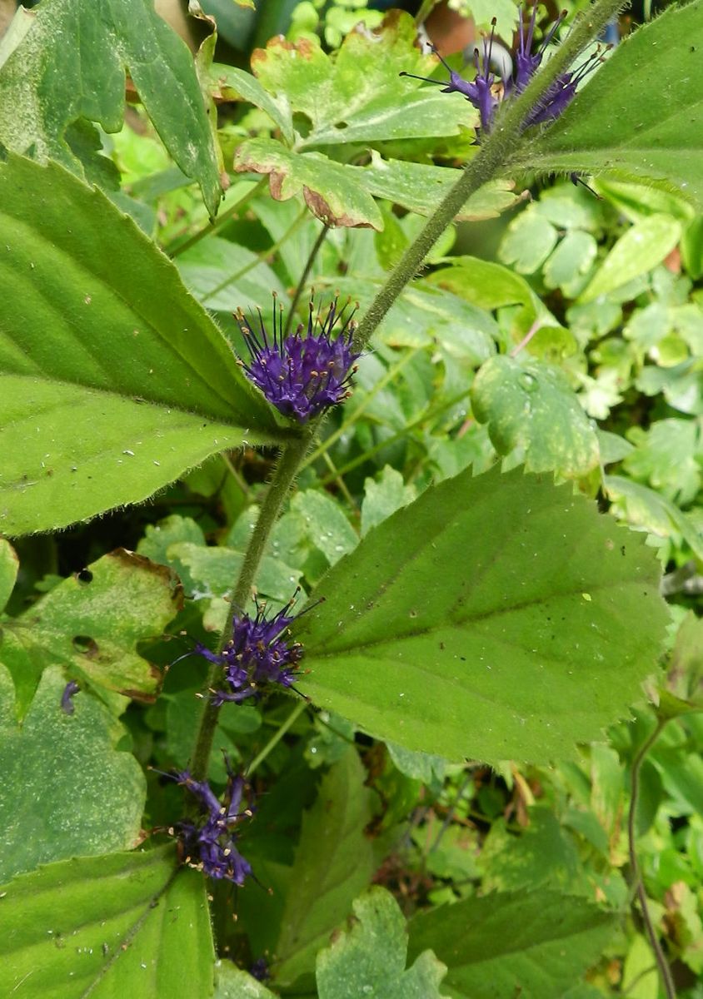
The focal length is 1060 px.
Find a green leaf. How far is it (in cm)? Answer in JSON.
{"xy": [487, 621], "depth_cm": 21.9}
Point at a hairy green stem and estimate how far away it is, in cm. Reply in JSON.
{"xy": [244, 586], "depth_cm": 22.9}
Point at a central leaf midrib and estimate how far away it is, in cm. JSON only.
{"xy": [471, 618], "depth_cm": 22.0}
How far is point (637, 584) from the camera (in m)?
0.220
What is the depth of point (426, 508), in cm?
22.0
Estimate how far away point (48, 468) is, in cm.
19.2
